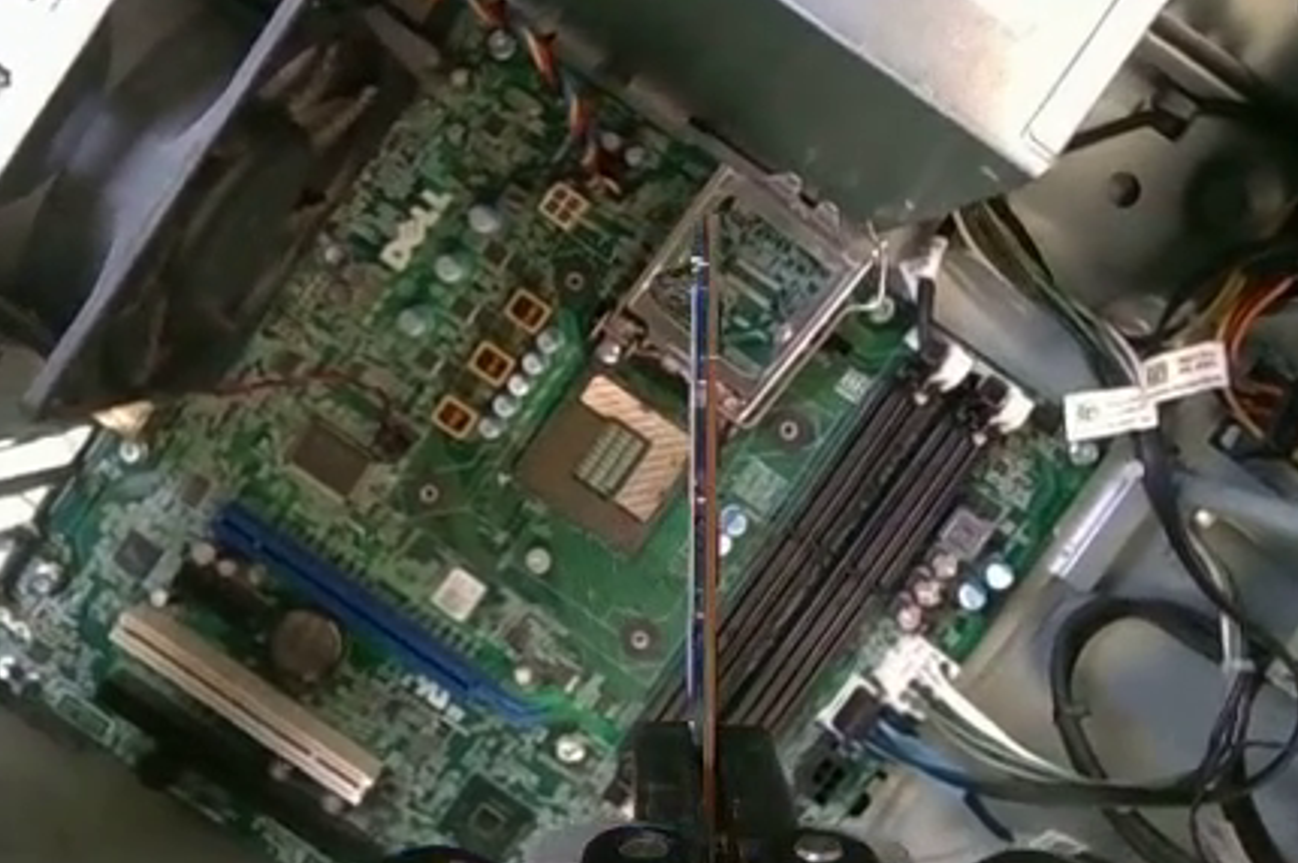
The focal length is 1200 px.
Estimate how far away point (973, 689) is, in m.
0.362
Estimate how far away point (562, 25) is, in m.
0.340
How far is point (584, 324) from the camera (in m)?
0.345
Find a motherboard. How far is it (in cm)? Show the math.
Position in the image: (366, 595)
Edge pixels: (272, 850), (814, 214)
Apparent span = √((814 - 272)² + (850 - 214)²) = 836 px
True span ≈ 24.5 cm
Distance from the camera = focal length · true span / apparent span = 1200 · 24.5 / 836 = 35.2 cm
